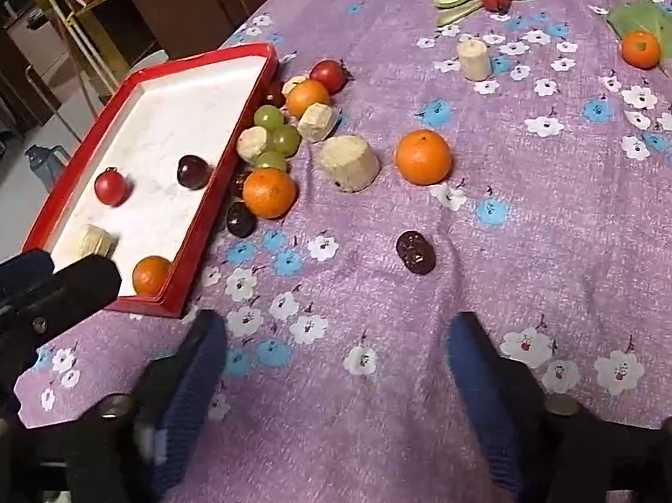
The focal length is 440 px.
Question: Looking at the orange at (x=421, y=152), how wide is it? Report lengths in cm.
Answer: 3.5 centimetres

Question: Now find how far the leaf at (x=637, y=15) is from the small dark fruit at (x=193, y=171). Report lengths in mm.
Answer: 422 millimetres

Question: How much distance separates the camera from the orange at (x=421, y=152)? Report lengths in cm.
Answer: 27.0 centimetres

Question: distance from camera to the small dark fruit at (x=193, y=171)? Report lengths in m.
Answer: 0.351 metres

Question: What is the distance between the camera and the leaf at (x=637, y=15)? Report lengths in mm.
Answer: 310 millimetres

